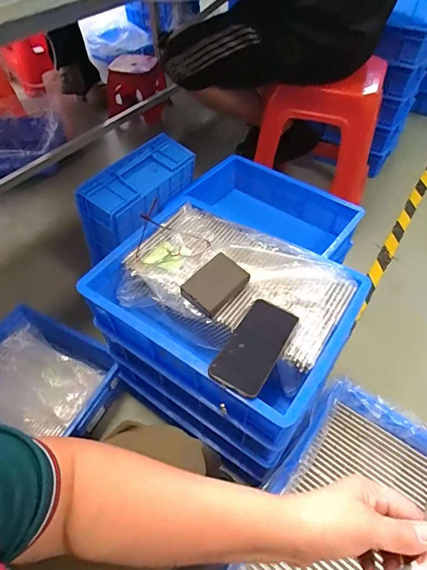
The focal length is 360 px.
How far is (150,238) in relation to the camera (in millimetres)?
685

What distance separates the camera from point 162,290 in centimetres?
61.2

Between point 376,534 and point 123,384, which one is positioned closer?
point 376,534

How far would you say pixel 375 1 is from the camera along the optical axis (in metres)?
0.917

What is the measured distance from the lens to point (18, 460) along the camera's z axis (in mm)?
265

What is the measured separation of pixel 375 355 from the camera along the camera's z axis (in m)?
0.996

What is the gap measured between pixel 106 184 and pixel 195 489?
0.686m

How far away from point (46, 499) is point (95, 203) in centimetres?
61.4

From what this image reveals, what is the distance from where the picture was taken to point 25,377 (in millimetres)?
798

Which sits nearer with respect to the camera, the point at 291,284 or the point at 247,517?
the point at 247,517

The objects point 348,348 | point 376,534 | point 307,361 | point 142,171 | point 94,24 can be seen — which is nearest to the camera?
point 376,534

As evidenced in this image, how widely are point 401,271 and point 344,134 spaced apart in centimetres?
47.3

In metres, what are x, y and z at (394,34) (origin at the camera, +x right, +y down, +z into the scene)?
(0.545, -0.753, 1.090)

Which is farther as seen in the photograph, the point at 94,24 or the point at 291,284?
the point at 94,24

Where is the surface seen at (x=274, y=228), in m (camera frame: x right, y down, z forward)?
(0.177, -0.164, 1.048)

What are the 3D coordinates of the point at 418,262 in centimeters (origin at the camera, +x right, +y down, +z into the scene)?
(66.8, -7.3, 118.0)

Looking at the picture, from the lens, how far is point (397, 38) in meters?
1.095

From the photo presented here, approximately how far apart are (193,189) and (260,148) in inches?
10.85

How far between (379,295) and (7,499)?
1.062m

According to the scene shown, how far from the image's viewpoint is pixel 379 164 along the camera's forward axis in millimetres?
1409

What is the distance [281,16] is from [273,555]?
111.0cm

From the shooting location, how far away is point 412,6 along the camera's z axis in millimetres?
1065

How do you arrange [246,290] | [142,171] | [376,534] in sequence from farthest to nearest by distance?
[142,171]
[246,290]
[376,534]
